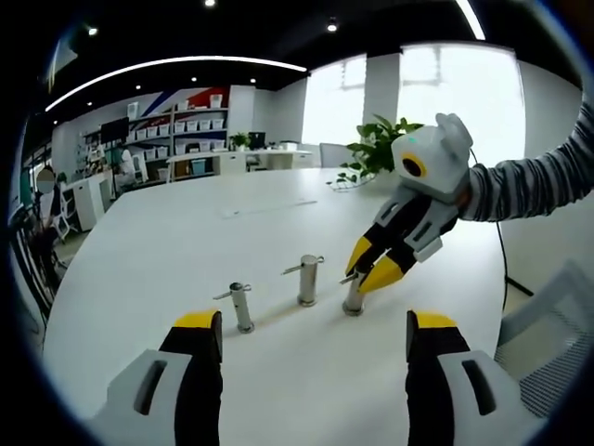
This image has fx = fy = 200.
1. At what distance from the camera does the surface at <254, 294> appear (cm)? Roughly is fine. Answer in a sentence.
Seen from the camera, the surface at <254, 294> lies at a depth of 24 centimeters.
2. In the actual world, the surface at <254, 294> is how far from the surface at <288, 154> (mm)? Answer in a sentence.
The segment joining the surface at <254, 294> and the surface at <288, 154> has a length of 3434 millimeters.
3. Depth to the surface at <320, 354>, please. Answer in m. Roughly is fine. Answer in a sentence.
The depth of the surface at <320, 354> is 0.17 meters.
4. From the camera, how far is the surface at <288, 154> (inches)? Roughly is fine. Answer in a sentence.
The surface at <288, 154> appears at a camera distance of 132 inches.
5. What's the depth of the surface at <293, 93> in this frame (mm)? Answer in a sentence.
Relative to the camera, the surface at <293, 93> sits at a depth of 4358 millimeters.
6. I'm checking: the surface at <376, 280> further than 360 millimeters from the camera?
Nope
